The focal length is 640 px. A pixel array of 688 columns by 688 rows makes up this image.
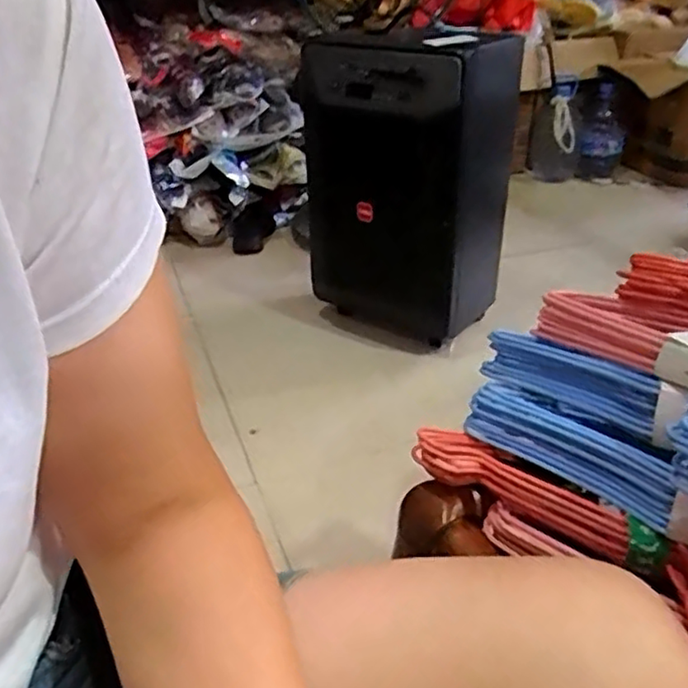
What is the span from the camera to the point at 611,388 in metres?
0.50

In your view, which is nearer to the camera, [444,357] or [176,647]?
[176,647]

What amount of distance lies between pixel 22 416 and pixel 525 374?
1.482ft

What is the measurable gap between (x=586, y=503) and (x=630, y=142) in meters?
2.19

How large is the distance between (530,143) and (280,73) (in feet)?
3.23

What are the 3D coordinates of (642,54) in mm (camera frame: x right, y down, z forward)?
(1132, -1097, 2447)

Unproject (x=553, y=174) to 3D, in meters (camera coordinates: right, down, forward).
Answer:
(0.753, -0.610, 2.320)

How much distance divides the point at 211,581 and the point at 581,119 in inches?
90.63

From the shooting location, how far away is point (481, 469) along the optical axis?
1.736ft

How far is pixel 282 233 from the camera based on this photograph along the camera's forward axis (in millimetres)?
1951

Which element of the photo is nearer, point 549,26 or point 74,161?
point 74,161

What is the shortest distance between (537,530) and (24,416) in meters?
0.40

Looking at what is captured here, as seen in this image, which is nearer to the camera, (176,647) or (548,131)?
(176,647)

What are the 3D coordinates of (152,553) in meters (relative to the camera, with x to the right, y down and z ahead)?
(-0.089, 0.097, 0.299)

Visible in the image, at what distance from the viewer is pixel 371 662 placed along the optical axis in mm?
334

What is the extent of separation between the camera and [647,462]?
44.5 centimetres

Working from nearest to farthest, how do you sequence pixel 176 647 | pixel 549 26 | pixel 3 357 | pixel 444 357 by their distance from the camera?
1. pixel 3 357
2. pixel 176 647
3. pixel 444 357
4. pixel 549 26

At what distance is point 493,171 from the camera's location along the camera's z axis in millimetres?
1347

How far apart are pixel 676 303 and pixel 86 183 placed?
0.48m

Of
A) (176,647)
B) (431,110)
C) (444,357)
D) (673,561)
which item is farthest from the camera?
(444,357)

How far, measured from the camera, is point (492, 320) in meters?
1.42

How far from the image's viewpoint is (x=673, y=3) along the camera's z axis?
2325 mm

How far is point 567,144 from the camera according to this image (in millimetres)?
2222
